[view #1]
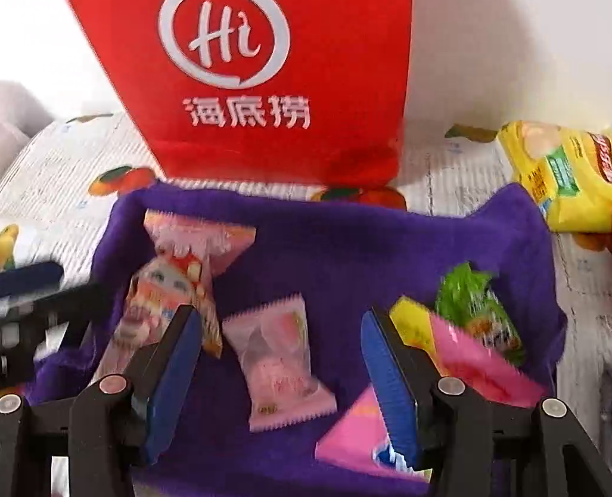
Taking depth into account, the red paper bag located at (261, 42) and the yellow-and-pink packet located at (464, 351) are 0.21 meters apart.
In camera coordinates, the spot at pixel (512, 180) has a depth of 0.28 meters.
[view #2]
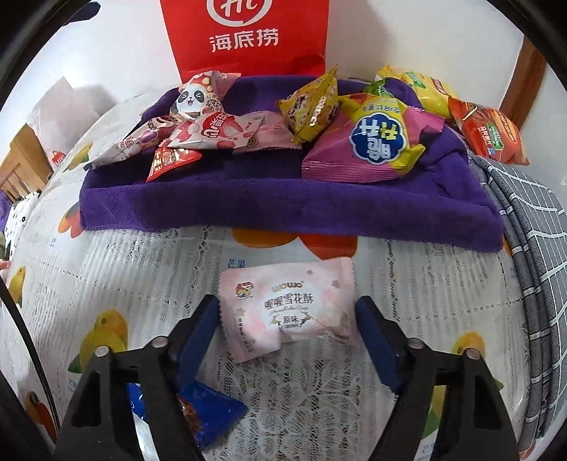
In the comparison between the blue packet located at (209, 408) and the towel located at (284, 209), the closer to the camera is the blue packet.
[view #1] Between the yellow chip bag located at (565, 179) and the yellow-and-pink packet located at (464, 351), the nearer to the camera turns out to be the yellow-and-pink packet.
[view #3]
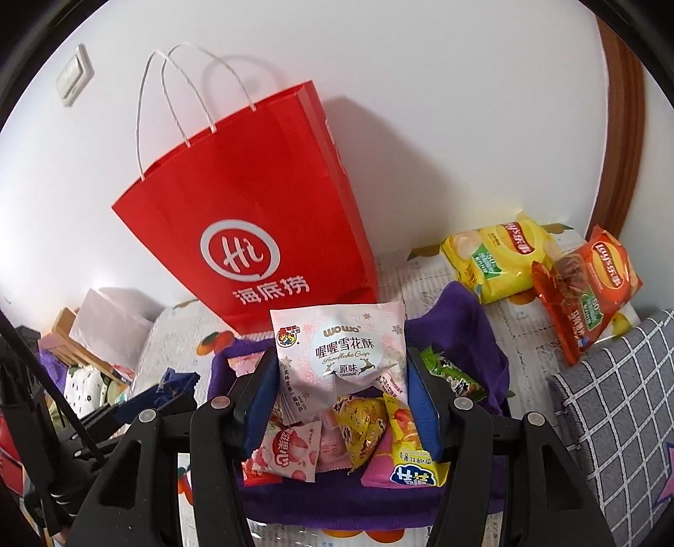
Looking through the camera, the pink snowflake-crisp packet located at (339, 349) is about 0.10 meters away.
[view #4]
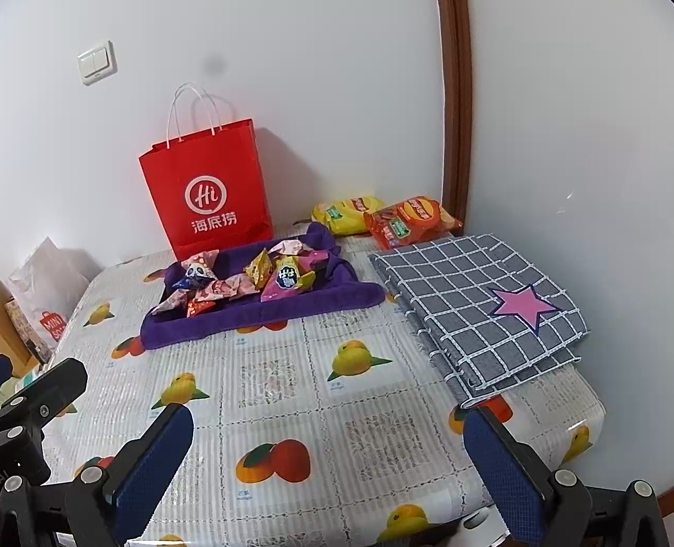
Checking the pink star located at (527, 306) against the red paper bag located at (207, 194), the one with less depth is the pink star.
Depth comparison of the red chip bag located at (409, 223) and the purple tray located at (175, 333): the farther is the red chip bag.
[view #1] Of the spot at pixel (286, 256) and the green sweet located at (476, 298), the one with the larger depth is the spot at pixel (286, 256).
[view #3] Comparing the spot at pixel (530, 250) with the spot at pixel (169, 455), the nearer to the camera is the spot at pixel (169, 455).
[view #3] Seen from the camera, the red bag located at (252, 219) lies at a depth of 0.21 meters.
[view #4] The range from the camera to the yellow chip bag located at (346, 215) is 0.70 meters.
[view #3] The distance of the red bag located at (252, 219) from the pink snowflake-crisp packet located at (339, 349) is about 0.16 meters.
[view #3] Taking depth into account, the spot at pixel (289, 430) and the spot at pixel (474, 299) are 0.24 meters apart.
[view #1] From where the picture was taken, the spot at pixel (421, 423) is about 0.07 meters away.
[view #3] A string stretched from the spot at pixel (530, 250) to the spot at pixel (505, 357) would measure 0.16 meters.
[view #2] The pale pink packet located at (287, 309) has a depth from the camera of 0.10 meters.
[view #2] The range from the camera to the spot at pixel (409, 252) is 0.13 meters.
